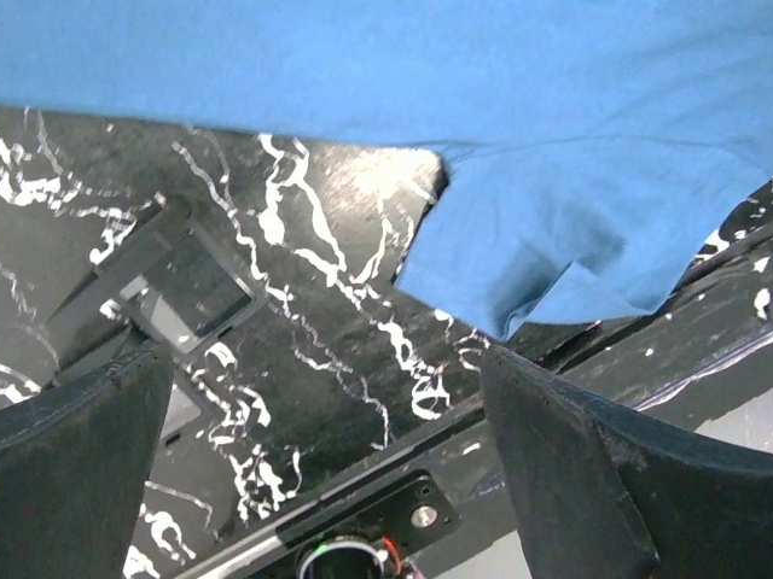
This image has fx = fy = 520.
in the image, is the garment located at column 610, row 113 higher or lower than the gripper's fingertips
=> higher
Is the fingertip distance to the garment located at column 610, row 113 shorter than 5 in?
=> no
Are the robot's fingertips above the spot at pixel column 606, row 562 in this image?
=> yes
